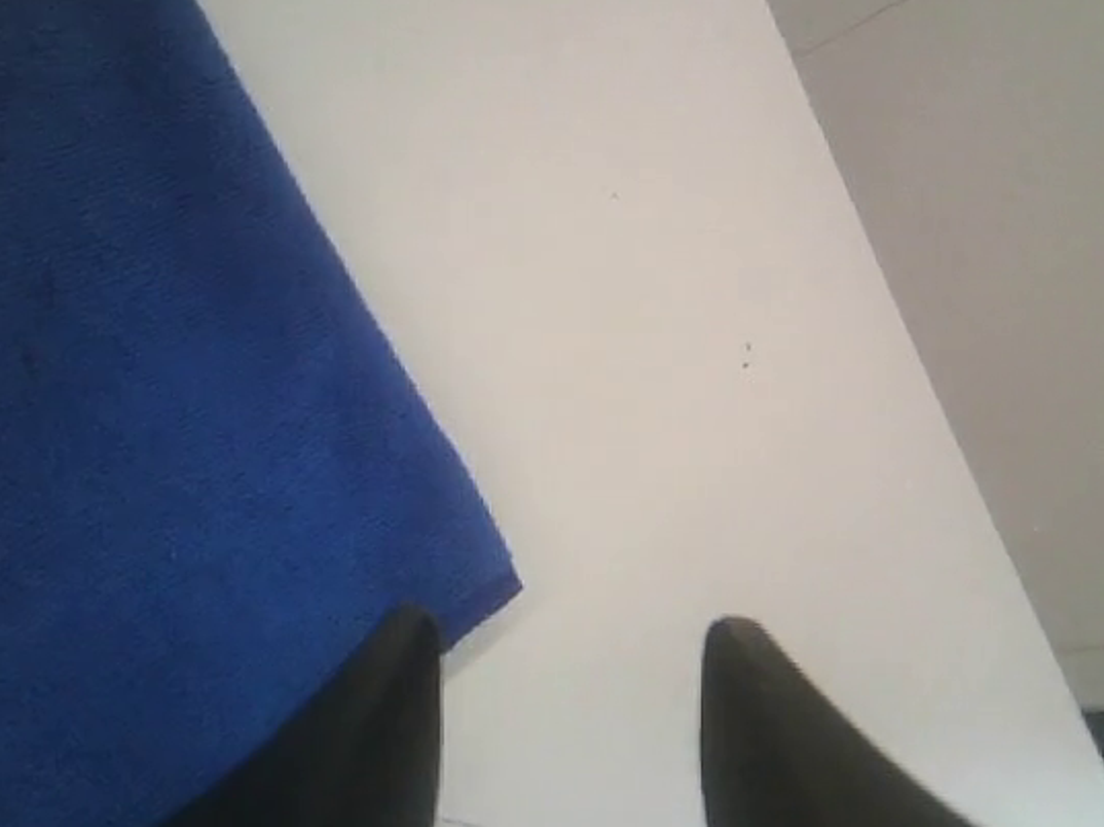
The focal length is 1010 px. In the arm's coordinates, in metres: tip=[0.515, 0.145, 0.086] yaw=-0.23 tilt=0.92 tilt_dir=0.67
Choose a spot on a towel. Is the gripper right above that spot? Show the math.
Towel: pixel (144, 447)
Going straight down, the gripper lands at: (282, 708)
Gap right in the picture: about -0.031 m
Gap up in the picture: about 0.039 m
Picture right, in the arm's axes = (cos(yaw), sin(yaw)) = (cos(-0.23), sin(-0.23)) = (0.974, -0.228)
Picture up, in the arm's axes = (-sin(yaw), cos(yaw)) = (0.228, 0.974)
Move = gap right * picture right + gap up * picture up = -0.031 * (0.974, -0.228) + 0.039 * (0.228, 0.974) = (-0.021, 0.045) m
Target = tip + move = (0.515, 0.145) + (-0.021, 0.045) = (0.494, 0.190) m
Length of the move = sqrt((-0.021)^2 + 0.045^2) = 0.050 m
Lined up (within 0.02 m)? 0.050 >= 0.02, so no
